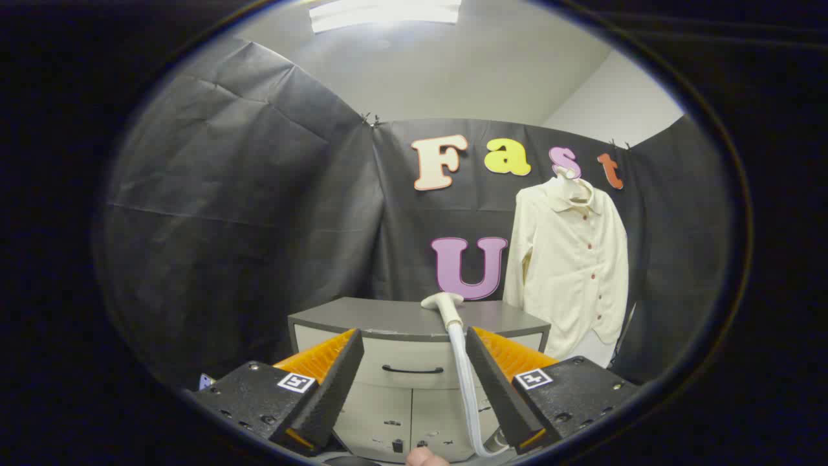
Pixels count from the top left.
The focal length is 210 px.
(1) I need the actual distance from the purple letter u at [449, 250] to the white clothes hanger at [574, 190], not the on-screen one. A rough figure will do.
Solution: Just about 22 inches.
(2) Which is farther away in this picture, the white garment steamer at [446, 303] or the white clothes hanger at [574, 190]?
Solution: Probably the white clothes hanger.
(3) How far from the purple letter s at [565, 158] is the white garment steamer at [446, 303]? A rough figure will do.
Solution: The distance is about 44 inches.
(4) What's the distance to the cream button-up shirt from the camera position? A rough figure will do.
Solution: The cream button-up shirt sits about 18 inches away.
